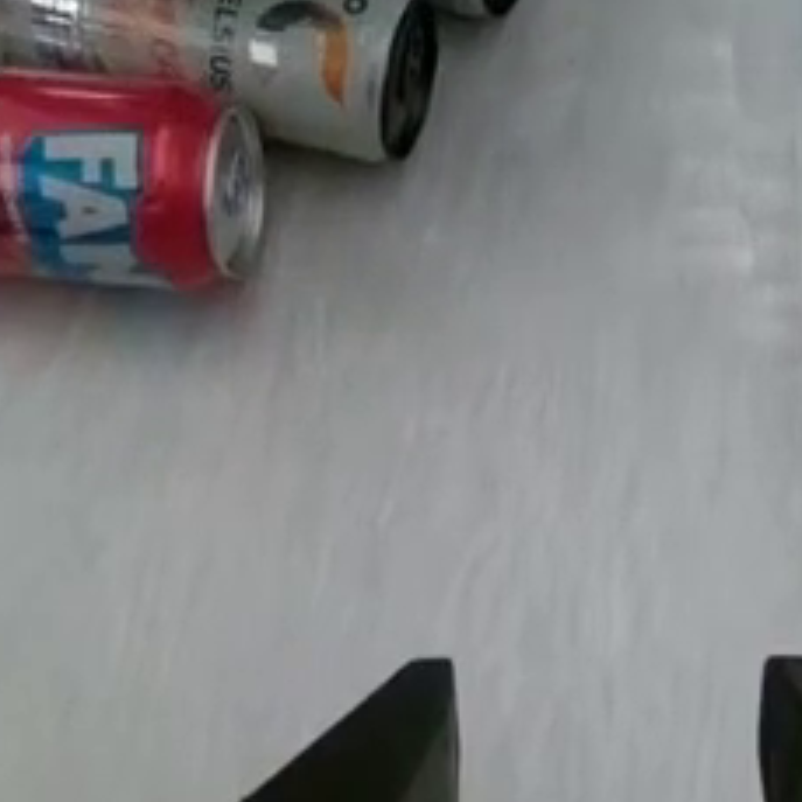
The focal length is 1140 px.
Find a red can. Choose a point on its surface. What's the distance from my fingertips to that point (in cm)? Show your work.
Where the fingertips would meet: pixel (612, 740), depth ≈ 10.9 cm
Red can: pixel (22, 173), depth ≈ 34.1 cm
Ahead = object depth − fingertip depth = 34.1 − 10.9 = 23.2 cm
Right of the fingertips ≈ -15.5 cm
Down from the fingertips ≈ -13.1 cm
Straight-line distance = √(ahead² + right² + down²) = √(23.2² + (-15.5)² + (-13.1)²) = 30.8 cm
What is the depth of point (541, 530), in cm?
38.0
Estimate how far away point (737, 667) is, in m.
0.364
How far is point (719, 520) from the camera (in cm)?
37.8
